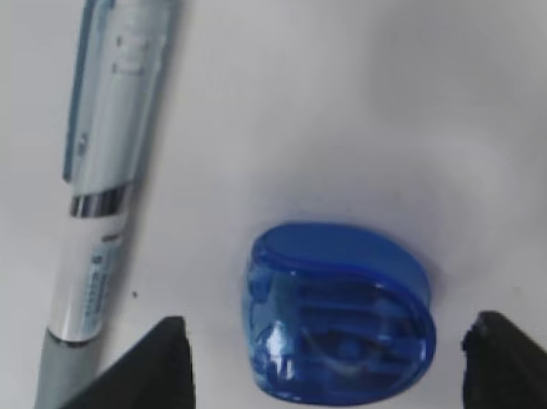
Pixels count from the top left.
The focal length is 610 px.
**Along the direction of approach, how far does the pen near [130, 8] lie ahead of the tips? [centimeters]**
1.5 centimeters.

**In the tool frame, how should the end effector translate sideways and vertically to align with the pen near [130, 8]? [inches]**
1.3 inches to the left and 2.3 inches up.

